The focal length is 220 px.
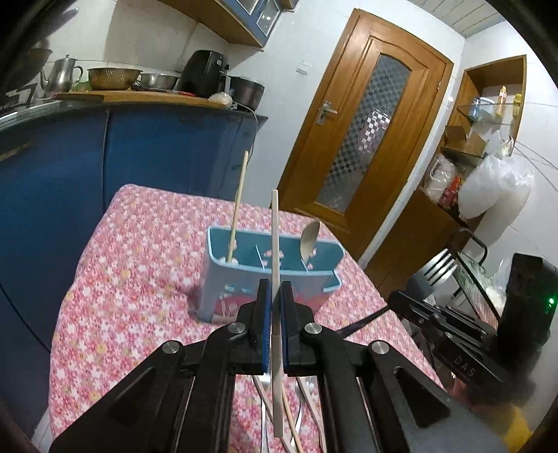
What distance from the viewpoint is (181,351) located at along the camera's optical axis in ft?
0.216

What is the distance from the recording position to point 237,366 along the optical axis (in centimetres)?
6.6

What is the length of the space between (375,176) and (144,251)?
153.5 centimetres

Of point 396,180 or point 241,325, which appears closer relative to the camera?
point 241,325

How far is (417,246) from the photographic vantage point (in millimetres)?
1101

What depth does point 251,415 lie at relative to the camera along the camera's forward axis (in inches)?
6.44

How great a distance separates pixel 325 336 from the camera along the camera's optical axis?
2.95 inches

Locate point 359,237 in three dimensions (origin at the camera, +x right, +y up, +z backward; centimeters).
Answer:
(66.3, -3.4, -166.0)

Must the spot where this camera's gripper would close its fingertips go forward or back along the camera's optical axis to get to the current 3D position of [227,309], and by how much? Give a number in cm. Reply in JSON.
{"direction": "forward", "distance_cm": 11.1}

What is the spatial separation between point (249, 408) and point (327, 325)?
0.608 ft

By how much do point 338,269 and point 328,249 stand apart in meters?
0.163

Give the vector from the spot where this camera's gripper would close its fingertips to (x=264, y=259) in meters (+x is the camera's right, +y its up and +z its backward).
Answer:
(-0.018, -0.002, -0.163)

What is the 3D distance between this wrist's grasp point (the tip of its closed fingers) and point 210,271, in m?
0.102

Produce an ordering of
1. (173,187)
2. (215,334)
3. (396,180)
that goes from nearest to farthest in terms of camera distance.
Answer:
(215,334) < (173,187) < (396,180)

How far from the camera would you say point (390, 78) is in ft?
3.523

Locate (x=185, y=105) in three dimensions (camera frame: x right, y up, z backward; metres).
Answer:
(-0.312, 0.427, -0.580)

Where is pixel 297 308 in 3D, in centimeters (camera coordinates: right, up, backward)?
(0.9, -3.6, -9.6)

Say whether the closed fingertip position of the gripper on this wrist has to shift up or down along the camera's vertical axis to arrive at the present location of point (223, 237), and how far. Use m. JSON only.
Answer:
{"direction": "up", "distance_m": 0.029}

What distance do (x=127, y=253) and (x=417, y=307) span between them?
37.6cm

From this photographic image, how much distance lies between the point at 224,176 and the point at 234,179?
226mm

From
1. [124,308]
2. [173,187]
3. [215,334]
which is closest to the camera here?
[215,334]

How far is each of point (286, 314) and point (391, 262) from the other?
1.455 meters

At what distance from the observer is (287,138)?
4.792 ft

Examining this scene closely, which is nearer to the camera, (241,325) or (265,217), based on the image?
(241,325)

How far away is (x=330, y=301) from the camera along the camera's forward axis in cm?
37.9

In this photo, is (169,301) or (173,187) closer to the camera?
(169,301)

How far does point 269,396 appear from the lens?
0.630 feet
